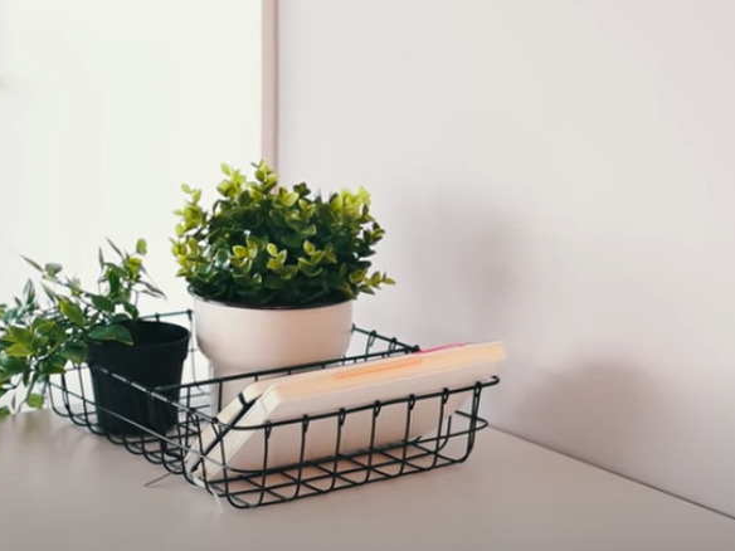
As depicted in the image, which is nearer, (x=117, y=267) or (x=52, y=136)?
(x=117, y=267)

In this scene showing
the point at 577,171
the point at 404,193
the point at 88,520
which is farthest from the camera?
the point at 404,193

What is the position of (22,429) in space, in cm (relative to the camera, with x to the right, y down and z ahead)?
(-28, 13, 88)

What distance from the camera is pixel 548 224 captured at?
0.89m

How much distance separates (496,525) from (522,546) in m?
0.03

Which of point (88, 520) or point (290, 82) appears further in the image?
point (290, 82)

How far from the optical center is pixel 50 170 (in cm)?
161

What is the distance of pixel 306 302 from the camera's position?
0.87 meters

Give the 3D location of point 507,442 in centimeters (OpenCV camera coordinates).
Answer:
(12, 14, 90)

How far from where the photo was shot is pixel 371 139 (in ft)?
3.49

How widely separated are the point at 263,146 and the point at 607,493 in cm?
56

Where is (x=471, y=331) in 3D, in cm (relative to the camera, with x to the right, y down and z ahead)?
(9, 5, 97)

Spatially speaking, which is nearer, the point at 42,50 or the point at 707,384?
the point at 707,384

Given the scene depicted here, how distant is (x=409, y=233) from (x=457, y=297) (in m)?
0.09

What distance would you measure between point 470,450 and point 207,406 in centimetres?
24

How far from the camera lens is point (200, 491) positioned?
761 millimetres

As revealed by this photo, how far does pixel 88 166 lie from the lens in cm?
152

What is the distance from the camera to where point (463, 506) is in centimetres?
75

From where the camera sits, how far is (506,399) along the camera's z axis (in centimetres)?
95

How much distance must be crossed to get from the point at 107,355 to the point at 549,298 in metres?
0.36

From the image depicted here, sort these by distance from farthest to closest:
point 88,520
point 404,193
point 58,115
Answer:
point 58,115 → point 404,193 → point 88,520

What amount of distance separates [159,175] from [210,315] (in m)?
0.55

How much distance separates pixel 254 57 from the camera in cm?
119
